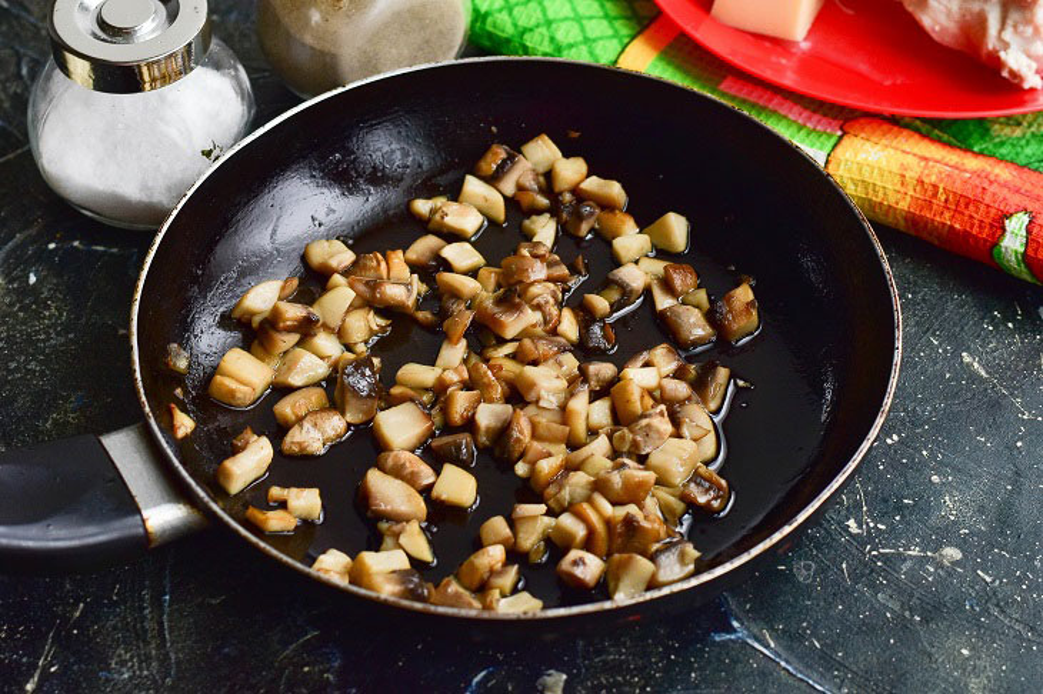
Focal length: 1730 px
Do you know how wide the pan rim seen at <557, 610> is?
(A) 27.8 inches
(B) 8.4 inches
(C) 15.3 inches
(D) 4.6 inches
(B) 8.4 inches
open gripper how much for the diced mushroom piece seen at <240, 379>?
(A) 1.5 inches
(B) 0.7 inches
(B) 0.7 inches
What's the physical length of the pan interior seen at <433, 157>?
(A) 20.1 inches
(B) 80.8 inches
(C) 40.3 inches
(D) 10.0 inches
(D) 10.0 inches
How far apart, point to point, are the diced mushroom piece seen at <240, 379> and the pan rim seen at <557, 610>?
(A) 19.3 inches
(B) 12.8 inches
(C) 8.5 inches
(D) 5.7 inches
(D) 5.7 inches
